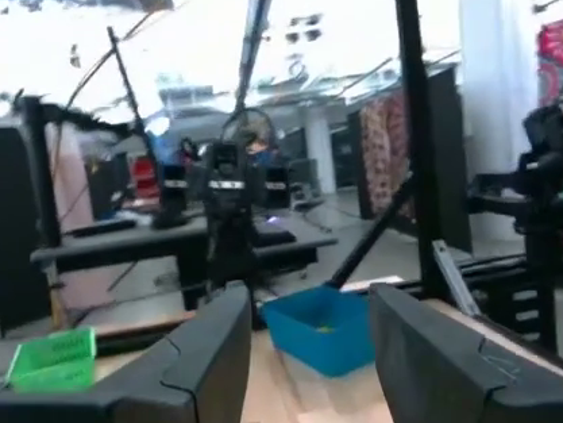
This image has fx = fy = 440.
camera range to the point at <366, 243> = 2.6 ft
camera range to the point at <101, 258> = 3.6 ft
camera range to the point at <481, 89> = 12.0 ft
